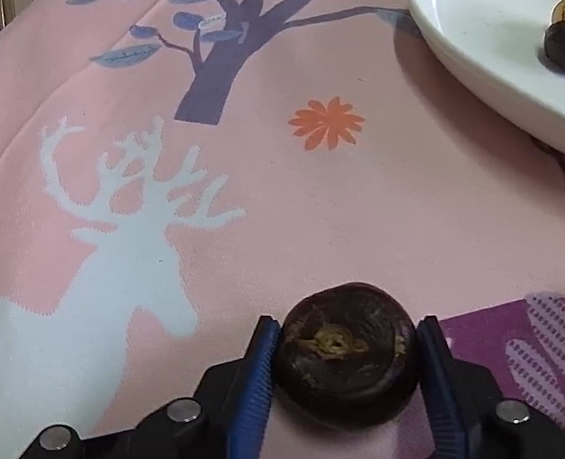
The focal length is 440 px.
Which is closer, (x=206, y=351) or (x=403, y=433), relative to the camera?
(x=403, y=433)

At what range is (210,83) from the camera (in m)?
0.22

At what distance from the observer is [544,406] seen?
0.349 feet

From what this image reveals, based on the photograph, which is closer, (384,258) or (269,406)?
(269,406)

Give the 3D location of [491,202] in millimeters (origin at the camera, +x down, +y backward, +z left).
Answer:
(-11, -156, -81)

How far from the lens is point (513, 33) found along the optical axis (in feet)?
0.76

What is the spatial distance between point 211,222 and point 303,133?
2.30 inches

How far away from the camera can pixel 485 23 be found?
23.5 centimetres

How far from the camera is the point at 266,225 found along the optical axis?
15.7 cm

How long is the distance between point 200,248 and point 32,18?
0.990ft

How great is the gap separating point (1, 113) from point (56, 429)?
0.20m

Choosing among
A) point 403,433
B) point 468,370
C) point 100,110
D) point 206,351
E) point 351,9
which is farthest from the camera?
point 351,9

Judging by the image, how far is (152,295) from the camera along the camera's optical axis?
0.465 ft

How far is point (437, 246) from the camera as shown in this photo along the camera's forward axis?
14.6 cm

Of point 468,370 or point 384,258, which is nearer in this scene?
point 468,370

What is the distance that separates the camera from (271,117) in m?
0.20

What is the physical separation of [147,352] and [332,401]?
61mm

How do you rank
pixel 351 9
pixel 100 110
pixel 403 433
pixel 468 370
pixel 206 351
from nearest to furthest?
pixel 468 370 → pixel 403 433 → pixel 206 351 → pixel 100 110 → pixel 351 9

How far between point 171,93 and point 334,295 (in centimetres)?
15.0

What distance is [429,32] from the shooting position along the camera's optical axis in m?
0.17

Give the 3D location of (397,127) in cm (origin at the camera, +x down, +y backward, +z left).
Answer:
(-4.5, -18.4, -5.0)

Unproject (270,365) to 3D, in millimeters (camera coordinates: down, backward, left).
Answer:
(36, -111, 4)
